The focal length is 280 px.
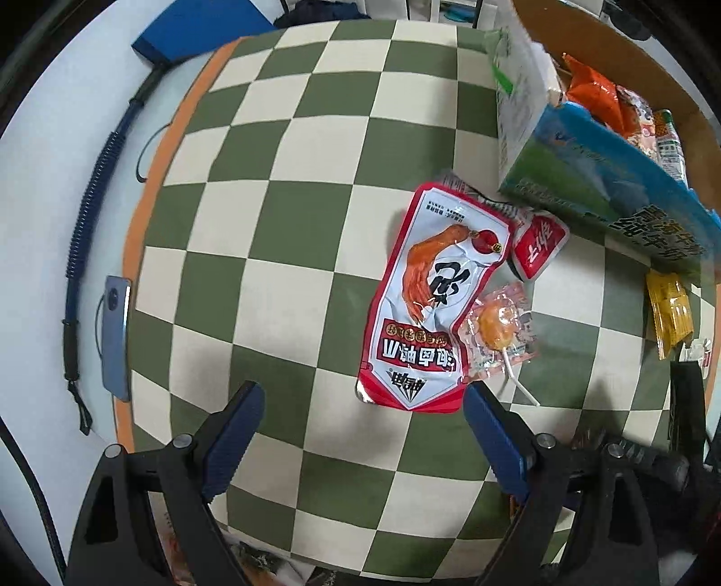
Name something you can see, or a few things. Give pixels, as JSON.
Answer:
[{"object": "box", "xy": [600, 189]}]

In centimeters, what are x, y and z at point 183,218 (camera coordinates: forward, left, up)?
(23.1, 18.4, 9.0)

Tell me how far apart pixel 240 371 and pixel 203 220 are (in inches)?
5.81

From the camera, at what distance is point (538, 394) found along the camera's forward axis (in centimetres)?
18.1

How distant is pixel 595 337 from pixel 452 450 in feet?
0.515

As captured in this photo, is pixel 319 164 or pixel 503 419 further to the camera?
pixel 319 164

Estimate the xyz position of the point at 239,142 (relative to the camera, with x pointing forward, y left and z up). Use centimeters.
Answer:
(22.7, 12.5, 16.6)

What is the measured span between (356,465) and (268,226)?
0.689 ft

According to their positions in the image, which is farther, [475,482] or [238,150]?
[238,150]

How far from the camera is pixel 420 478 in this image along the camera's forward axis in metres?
0.190

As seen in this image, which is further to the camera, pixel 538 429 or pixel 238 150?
pixel 238 150

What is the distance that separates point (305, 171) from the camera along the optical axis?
0.704 ft

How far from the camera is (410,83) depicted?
206mm

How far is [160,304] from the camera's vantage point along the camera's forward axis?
230 millimetres

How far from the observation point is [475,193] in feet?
0.618

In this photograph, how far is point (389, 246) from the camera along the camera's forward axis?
0.663 ft

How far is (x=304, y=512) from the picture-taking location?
20.0cm

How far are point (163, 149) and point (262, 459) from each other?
0.380 metres
